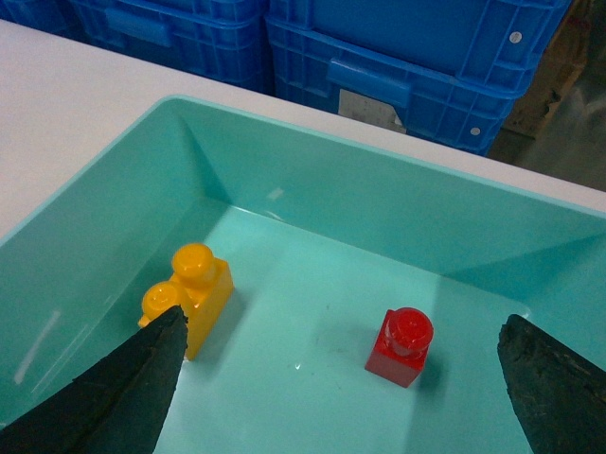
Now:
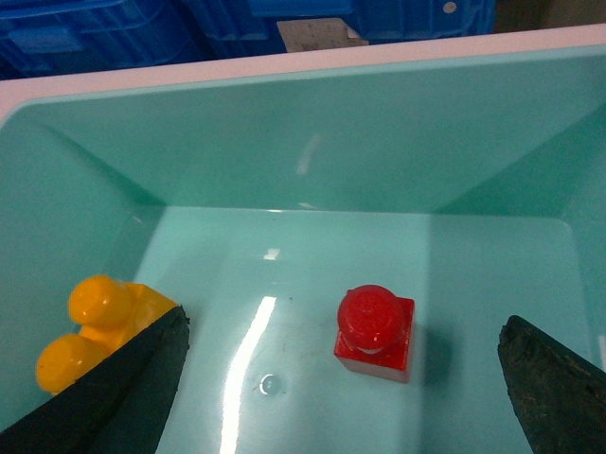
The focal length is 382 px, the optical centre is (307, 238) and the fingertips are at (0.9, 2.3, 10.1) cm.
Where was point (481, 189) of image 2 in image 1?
[480, 268]
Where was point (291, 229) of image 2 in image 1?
[332, 254]
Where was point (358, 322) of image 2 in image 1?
[405, 328]
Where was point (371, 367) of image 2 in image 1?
[394, 366]
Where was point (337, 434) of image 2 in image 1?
[350, 413]
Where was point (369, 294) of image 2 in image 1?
[414, 313]
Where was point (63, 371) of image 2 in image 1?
[169, 307]
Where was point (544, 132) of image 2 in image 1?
[537, 245]
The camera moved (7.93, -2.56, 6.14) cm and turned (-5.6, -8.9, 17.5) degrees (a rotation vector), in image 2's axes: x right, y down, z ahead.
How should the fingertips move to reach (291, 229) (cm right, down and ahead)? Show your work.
Match in image 1: (332, 254)
Lens distortion: small
With the camera's turn undone = (332, 254) rotated by (5.6, 8.9, -17.5) degrees = (390, 199)
Shift in x = 390 - 291 = 99 px
Pixels from centre = 390 - 307 = 83 px
Depth = (focal length × move right - pixels from centre × move ahead) / shift = (382 × 7.93 - 83 × 6.14) / 99 = (3029.26 - 509.62) / 99 = 2519.64 / 99 = 25.5 cm
Right of the camera = (x - centre x) × depth / focal length = (291 - 307) × 25.5 / 382 = -1.1 cm
Down from the camera = (y - centre y) × depth / focal length = (229 - 238) × 25.5 / 382 = -0.6 cm
Offset = (right, down, depth) - fingertips = (-1.1, -0.6, 25.5) - (0.9, 2.3, 10.1) = (-2.0, -2.9, 15.4) cm
Would closing now pinch that exact spot? no
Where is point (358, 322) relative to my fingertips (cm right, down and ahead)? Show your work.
Match in image 1: (405, 328)
Lens distortion: small
With the camera's turn undone = (405, 328) rotated by (5.6, 8.9, -17.5) degrees = (487, 250)
Shift in x = 487 - 358 = 129 px
Pixels from centre = 487 - 307 = 180 px
Depth = (focal length × move right - pixels from centre × move ahead) / shift = (382 × 7.93 - 180 × 6.14) / 129 = (3029.26 - 1105.2) / 129 = 1924.06 / 129 = 14.9 cm
Right of the camera = (x - centre x) × depth / focal length = (358 - 307) × 14.9 / 382 = 2.0 cm
Down from the camera = (y - centre y) × depth / focal length = (322 - 238) × 14.9 / 382 = 3.3 cm
Offset = (right, down, depth) - fingertips = (2.0, 3.3, 14.9) - (0.9, 2.3, 10.1) = (1.1, 1.0, 4.8) cm
Would closing now pinch that exact spot? no
